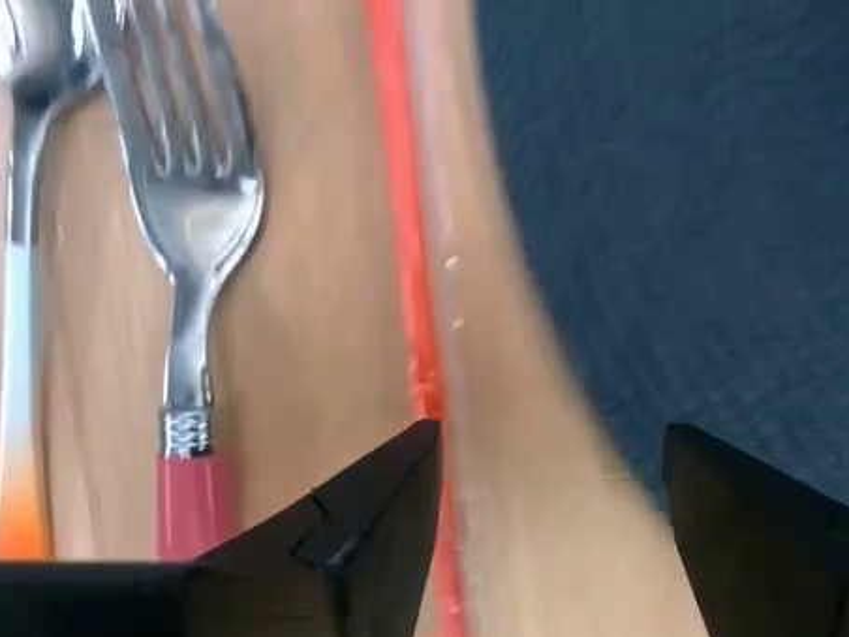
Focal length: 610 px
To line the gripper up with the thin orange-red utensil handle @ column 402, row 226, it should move 3cm to the left and 4cm up.
